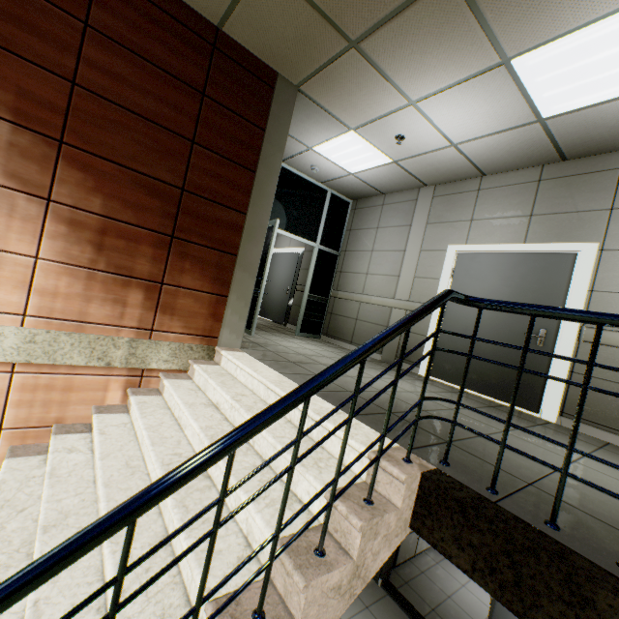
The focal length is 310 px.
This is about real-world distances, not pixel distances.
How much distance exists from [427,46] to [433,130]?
127 centimetres

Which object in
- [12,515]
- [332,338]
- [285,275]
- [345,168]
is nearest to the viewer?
[12,515]

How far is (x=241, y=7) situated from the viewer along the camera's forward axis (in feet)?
9.47

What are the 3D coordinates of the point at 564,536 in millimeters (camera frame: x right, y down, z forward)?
(1094, 974, 1329)

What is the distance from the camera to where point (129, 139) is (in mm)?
2889

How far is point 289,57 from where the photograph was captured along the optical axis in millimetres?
3354

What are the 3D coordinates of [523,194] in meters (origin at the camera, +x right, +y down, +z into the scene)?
(3.03, -1.62, 4.38)

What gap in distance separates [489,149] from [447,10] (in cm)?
212

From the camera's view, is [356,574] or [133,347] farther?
[133,347]

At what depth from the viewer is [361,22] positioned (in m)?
2.77

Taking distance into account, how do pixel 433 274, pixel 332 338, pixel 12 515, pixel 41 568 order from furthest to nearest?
pixel 332 338, pixel 433 274, pixel 12 515, pixel 41 568

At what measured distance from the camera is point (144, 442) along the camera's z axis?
245 centimetres

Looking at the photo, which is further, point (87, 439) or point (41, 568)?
point (87, 439)

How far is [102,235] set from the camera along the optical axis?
113 inches

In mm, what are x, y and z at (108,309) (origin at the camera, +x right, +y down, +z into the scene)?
(-1940, 5, 2992)

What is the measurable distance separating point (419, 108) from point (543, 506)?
4020 mm

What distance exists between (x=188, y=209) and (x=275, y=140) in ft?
4.51

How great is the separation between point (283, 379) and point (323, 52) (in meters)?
3.33

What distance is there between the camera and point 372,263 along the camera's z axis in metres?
6.37

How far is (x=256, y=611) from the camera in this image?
48.3 inches

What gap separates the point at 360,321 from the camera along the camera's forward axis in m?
6.37

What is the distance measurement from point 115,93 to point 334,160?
349 cm

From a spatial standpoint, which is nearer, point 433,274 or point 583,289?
point 583,289
